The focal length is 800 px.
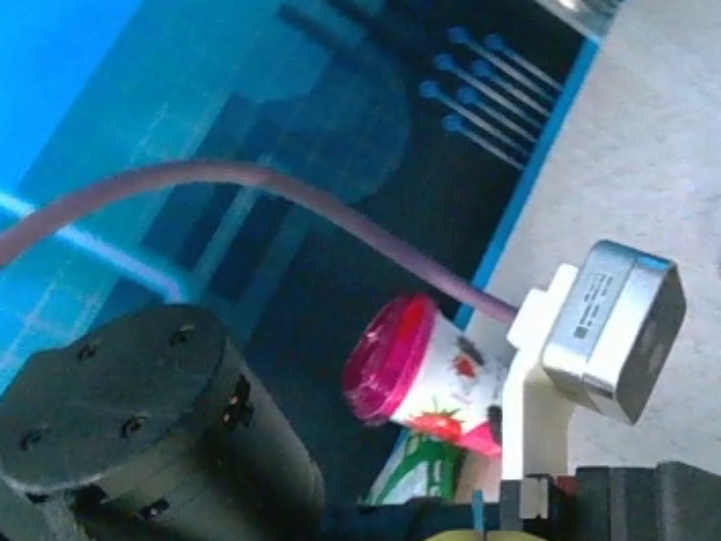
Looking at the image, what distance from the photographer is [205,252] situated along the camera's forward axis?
777mm

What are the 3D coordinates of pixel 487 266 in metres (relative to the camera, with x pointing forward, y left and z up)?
(0.826, -0.133, 0.004)

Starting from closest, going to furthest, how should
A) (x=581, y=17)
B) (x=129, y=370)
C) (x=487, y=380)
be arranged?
1. (x=129, y=370)
2. (x=487, y=380)
3. (x=581, y=17)

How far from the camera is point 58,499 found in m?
0.166

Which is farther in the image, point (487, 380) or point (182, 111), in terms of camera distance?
point (182, 111)

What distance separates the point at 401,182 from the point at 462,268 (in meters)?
0.111

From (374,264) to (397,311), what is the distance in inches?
10.38

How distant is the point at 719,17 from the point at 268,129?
1.406 feet

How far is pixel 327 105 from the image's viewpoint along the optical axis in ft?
2.696

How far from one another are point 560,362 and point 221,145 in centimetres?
62.7

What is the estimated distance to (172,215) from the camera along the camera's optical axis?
0.773m

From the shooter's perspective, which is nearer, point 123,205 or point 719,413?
point 719,413

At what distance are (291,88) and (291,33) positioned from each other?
5.7 cm

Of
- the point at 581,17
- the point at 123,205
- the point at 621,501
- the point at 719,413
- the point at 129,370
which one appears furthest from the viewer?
the point at 581,17

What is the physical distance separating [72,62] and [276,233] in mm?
237

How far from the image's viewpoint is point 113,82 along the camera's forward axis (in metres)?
0.772

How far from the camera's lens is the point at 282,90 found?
812mm

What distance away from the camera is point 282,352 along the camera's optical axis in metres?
0.785

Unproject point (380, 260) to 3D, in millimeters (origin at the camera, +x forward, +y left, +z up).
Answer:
(820, -23, 11)

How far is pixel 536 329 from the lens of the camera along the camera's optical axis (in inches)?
8.58

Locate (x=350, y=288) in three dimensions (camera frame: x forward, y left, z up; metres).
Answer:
(0.808, 0.008, -0.018)

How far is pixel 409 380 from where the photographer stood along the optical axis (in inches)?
20.03

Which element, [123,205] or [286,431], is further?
[123,205]
